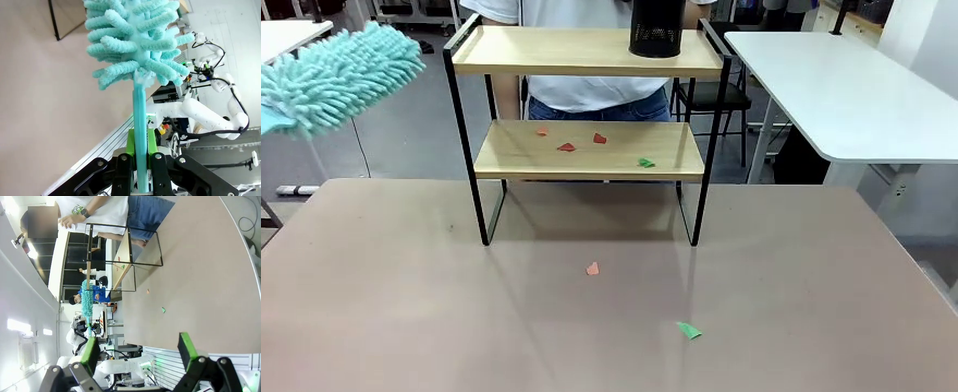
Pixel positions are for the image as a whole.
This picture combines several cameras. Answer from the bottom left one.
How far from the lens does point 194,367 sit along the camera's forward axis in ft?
0.280

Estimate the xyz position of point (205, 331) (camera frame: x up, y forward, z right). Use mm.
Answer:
(-107, 401, 230)

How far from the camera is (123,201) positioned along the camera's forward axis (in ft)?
2.367

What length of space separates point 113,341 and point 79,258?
369.2 centimetres

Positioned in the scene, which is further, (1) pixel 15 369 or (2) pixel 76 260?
(2) pixel 76 260

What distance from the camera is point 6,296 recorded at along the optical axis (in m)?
1.754

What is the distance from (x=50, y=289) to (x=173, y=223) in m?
5.195

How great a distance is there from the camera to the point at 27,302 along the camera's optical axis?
262.1 centimetres

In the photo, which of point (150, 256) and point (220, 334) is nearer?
point (220, 334)

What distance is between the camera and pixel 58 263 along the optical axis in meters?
4.806

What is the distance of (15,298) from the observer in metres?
2.087

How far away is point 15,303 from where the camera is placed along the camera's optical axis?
2.075 m

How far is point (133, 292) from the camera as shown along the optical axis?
1.079 metres

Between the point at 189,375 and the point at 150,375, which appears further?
the point at 150,375

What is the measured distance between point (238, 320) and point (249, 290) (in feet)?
0.256

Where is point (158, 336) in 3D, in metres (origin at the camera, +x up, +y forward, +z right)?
(-0.196, 0.696, 0.136)

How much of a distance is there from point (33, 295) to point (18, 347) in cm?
138.8
